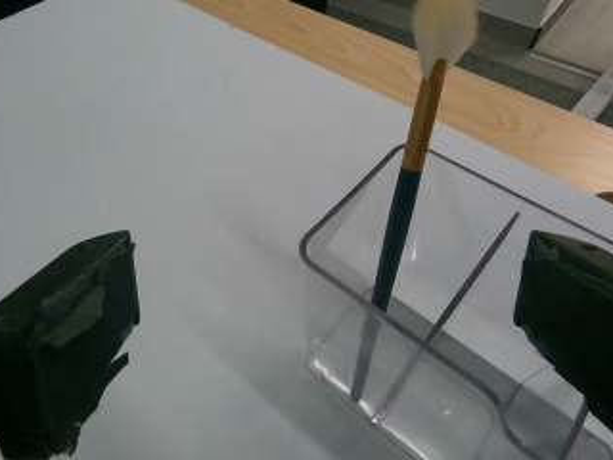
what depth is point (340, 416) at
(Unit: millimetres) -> ~190 millimetres
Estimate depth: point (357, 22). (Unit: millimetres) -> ~1616 millimetres
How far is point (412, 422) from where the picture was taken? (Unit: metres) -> ~0.153 metres
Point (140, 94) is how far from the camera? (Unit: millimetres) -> ~328 millimetres
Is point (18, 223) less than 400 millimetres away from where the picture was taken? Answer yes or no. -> yes
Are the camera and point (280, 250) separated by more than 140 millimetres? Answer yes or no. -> yes
